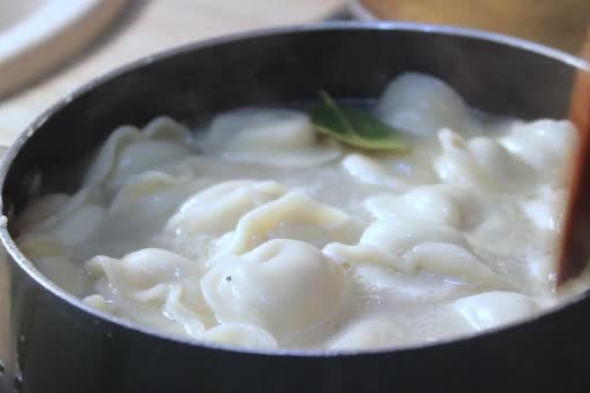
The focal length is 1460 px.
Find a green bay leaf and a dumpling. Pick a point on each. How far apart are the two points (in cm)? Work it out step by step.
Green bay leaf: at (354, 126), depth ≈ 52.4 cm
Dumpling: at (406, 246), depth ≈ 44.5 cm
Gap across the image ≈ 4.3 cm
Depth gap = 52.4 - 44.5 = 7.9 cm
Total distance = √(gap across the image² + depth gap²) = √(4.3² + 7.9²) = 9.0 cm
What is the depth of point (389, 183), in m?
0.50
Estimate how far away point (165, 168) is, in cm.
50.4
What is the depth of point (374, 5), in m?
0.62
